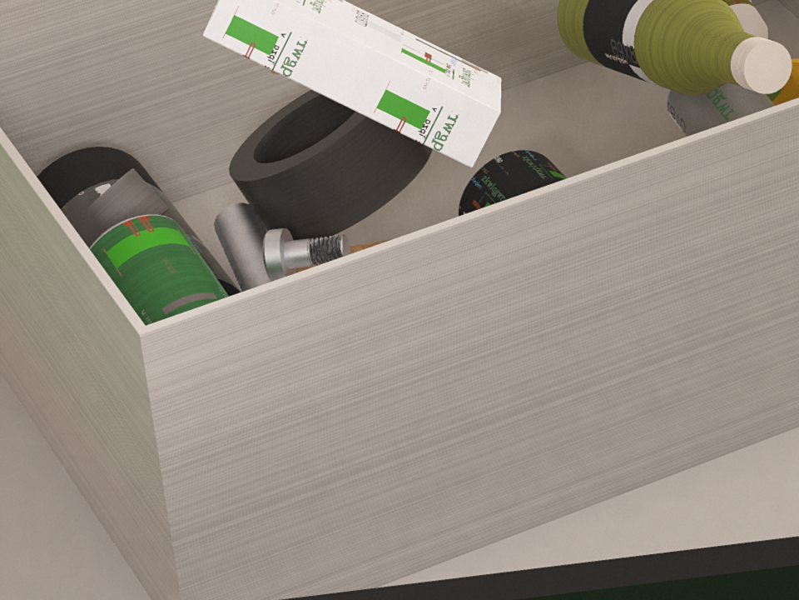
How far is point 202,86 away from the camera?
7.430 ft

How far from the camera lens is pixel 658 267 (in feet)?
6.45

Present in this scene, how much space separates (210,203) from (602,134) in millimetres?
254

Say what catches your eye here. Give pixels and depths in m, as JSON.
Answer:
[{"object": "cylinder", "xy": [126, 201], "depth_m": 2.087}, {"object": "bottle", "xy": [673, 44], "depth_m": 2.108}]

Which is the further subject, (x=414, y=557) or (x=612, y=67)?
(x=612, y=67)

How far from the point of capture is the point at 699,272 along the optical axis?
77.95 inches

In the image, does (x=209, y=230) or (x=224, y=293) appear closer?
(x=224, y=293)

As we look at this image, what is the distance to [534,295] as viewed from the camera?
1936 mm

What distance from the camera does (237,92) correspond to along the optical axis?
2279 mm

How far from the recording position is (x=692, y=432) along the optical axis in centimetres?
204.2

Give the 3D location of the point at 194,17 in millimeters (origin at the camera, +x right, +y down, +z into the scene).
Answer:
(-126, -173, 2234)

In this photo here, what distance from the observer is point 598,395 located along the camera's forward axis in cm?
199.5

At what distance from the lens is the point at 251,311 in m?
1.86

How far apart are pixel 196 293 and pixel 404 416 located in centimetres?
13.5

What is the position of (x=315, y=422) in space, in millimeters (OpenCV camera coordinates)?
(-44, 64, 1915)

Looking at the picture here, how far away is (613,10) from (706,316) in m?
0.26

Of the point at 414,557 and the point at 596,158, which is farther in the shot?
the point at 596,158

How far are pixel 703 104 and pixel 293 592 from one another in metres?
0.42
